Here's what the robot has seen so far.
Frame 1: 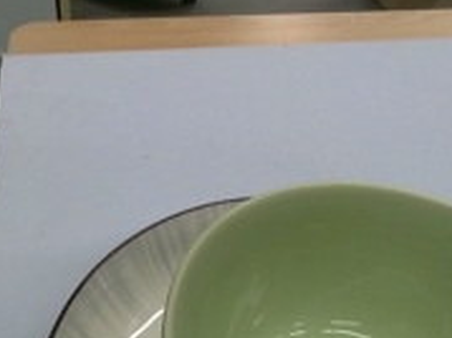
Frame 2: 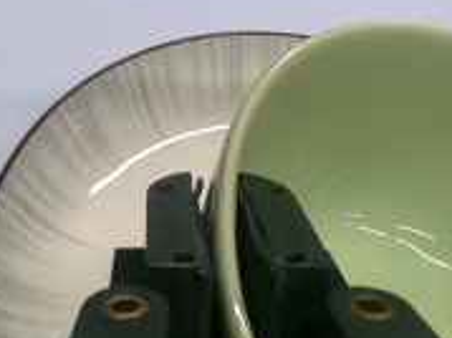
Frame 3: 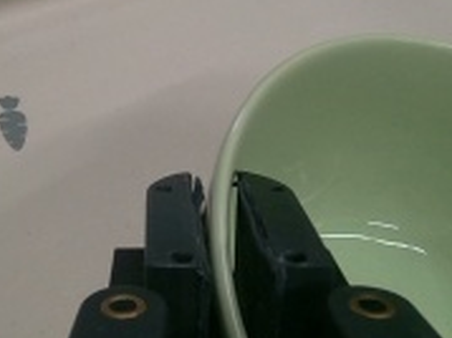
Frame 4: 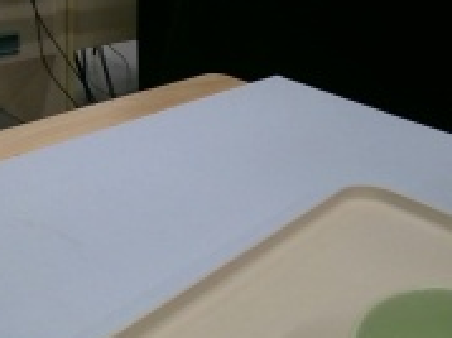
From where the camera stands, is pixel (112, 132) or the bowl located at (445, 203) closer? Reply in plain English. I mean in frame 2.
The nearer one is the bowl located at (445, 203).
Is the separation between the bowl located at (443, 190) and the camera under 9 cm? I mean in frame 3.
No.
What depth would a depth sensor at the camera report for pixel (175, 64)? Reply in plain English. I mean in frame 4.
Close to 158.0 cm.
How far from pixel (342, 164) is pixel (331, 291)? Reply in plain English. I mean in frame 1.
I'd say 12.2 cm.
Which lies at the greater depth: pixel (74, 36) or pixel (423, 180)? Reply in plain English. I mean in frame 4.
It's pixel (74, 36).
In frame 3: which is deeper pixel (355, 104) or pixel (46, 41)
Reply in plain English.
Pixel (46, 41) is further.
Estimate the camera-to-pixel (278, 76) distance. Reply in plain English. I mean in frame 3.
10.0 cm from the camera.
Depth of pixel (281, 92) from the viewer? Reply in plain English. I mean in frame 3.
Around 10.4 cm.
